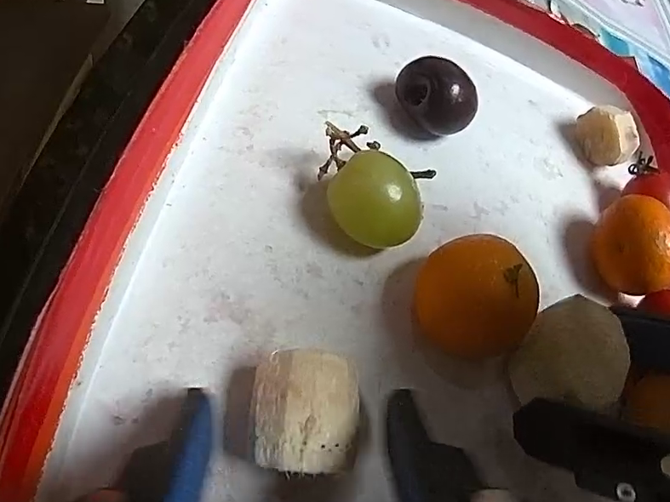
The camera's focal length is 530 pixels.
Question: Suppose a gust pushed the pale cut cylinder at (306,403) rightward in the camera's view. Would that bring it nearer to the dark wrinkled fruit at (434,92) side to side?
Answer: Yes

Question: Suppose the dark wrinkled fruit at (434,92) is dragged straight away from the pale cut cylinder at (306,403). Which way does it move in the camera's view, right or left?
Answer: Right

